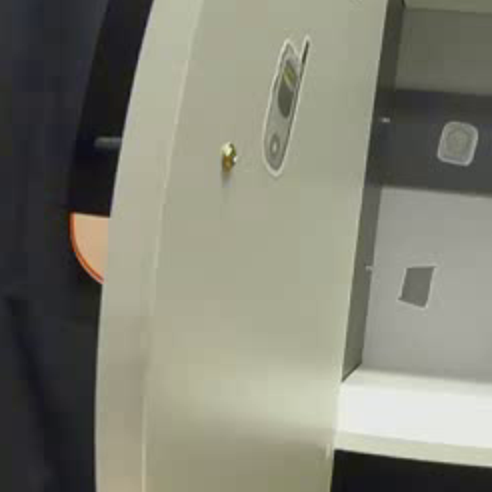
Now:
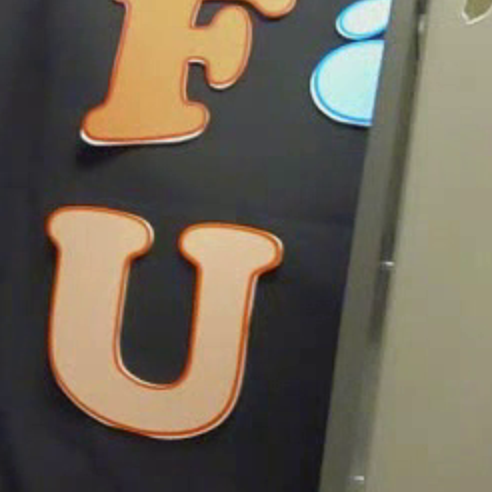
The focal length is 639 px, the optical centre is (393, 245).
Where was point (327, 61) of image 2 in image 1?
out of view
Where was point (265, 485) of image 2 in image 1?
hidden
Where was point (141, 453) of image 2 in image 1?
hidden
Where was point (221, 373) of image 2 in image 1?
hidden
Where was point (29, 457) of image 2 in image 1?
[49, 345]
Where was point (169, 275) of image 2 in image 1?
hidden
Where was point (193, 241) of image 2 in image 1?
hidden
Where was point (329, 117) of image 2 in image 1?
hidden
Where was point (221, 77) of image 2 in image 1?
out of view
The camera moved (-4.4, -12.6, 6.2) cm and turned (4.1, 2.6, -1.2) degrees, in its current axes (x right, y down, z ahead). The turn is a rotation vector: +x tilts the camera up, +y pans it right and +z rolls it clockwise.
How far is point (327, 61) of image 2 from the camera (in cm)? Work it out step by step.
In image 1: out of view, so can't triangulate
Estimated depth ≈ 91.4 cm
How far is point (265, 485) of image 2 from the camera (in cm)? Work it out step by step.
In image 1: hidden, so can't triangulate
Estimated depth ≈ 81.5 cm
